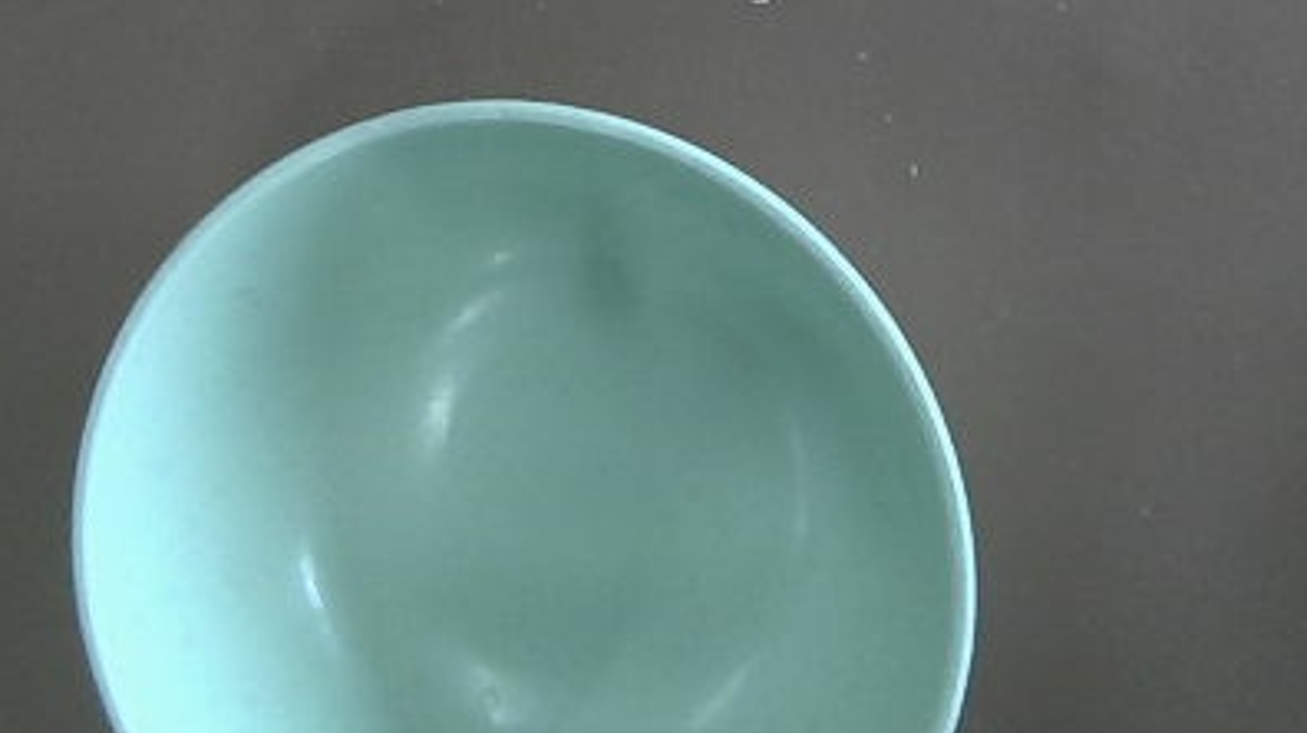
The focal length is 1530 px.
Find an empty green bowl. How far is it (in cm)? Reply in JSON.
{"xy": [523, 526], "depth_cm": 26.7}
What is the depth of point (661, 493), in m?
0.27
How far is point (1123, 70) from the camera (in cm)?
25.7
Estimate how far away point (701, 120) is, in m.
0.27
